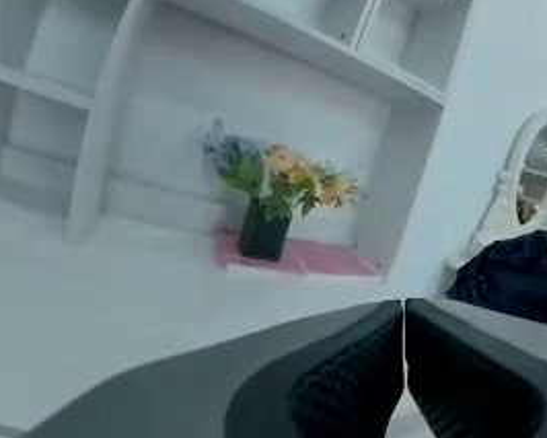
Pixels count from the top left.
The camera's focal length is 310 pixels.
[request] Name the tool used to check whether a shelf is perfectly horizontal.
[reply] A spirit level
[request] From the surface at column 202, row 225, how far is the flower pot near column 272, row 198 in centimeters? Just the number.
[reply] 28.3
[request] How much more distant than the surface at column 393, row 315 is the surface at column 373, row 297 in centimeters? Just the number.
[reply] 66.5
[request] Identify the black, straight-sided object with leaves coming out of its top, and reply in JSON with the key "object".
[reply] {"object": "vase"}
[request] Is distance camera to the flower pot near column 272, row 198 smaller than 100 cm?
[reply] yes
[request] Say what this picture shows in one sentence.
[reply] A black vase of colorful flowers stands on a white shelving unit, seen past the dark jaws of a gripper.
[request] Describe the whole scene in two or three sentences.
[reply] A white unit with open compartments and a flat white surface fills most of the view, with a black vase of blue, yellow and orange flowers standing on it beside flat pink items. On the right are part of an ornate white mirror frame and some dark fabric. The black jaws of a gripper reach in from the bottom.
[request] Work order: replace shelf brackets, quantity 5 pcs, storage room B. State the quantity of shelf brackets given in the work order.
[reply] 5 pcs
